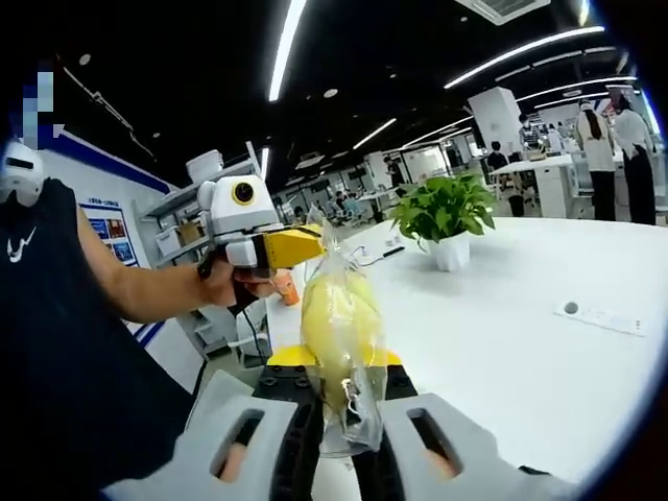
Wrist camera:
**Pick the nearer of the point at (439, 228) and the point at (335, 159).**
the point at (439, 228)

**how far away is the point at (261, 332) from the camera in this shot**
~114.7 centimetres

**How far into the scene is the point at (240, 327), counting from the camera?**
~121.2 centimetres

**Given the point at (245, 189) and the point at (161, 190), return the one closer to the camera.**
the point at (245, 189)

**In this photo, does the point at (377, 264) lie less than 53 centimetres from the point the shot was taken from?**
nope

**The point at (245, 189) from the point at (161, 190), distance?**
~356.3 centimetres

